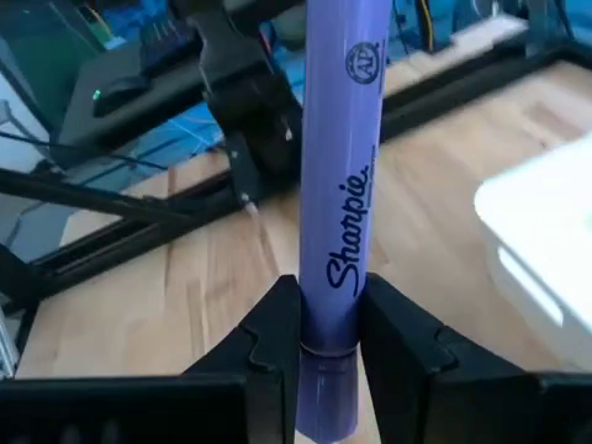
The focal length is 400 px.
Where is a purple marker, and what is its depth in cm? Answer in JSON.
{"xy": [348, 22], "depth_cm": 7.4}
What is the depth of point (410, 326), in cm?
7.4
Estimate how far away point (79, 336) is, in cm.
44.8
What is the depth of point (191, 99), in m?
0.78
